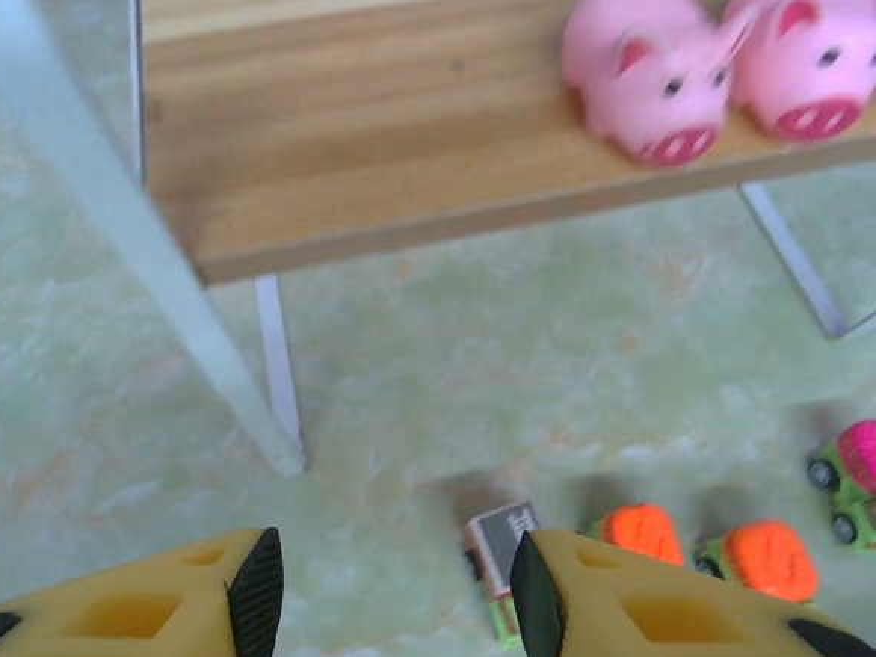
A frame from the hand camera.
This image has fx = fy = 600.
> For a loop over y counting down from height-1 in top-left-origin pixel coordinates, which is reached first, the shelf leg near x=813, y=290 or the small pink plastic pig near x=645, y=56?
The shelf leg
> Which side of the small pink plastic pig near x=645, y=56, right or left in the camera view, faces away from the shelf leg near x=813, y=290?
Left
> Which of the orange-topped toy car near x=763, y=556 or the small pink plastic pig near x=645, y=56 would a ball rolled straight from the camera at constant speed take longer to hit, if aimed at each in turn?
The orange-topped toy car
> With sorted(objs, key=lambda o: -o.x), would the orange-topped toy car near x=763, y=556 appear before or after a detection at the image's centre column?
Before
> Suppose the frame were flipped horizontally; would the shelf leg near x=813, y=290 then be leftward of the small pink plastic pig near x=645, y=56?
Yes
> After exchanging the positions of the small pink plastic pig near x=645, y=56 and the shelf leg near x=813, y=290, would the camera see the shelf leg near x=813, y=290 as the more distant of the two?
No
